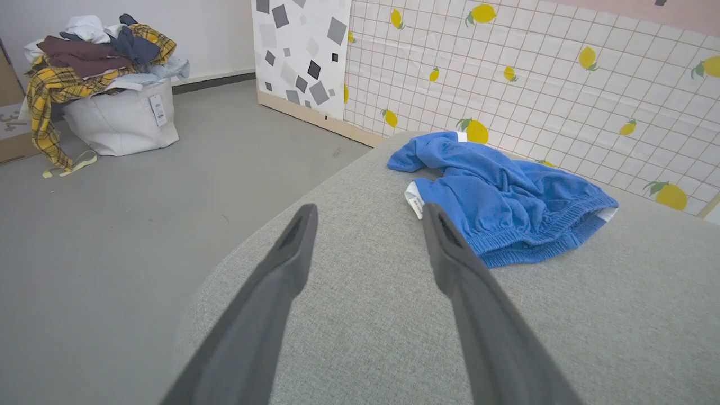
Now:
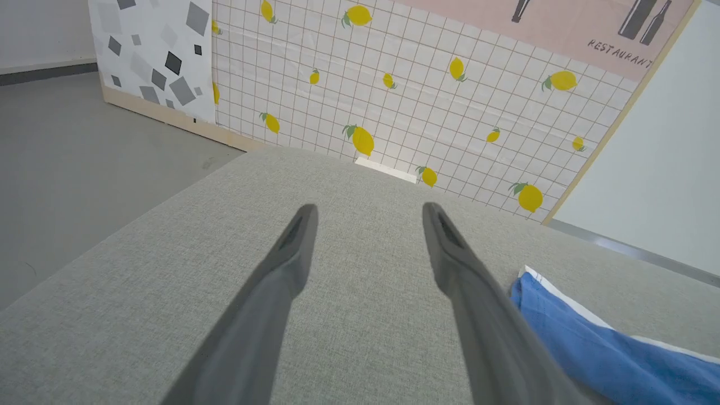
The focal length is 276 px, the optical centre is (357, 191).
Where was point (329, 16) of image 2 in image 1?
[453, 17]
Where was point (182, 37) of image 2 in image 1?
[323, 47]
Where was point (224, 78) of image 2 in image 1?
[353, 80]
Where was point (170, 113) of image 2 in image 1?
[307, 111]
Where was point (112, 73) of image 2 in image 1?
[266, 80]
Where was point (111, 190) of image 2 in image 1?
[269, 169]
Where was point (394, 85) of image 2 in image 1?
[515, 78]
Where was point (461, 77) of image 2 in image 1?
[592, 67]
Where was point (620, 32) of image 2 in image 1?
out of view
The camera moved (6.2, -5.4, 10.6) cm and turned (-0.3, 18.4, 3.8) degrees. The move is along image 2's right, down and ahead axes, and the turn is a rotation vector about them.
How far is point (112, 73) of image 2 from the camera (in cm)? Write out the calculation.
In image 1: (266, 80)
Lens distortion: too large to triangulate
Depth by eye: about 105.6 cm
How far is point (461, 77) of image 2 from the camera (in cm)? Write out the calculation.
In image 1: (592, 67)
Lens distortion: too large to triangulate
Depth by eye: about 77.9 cm
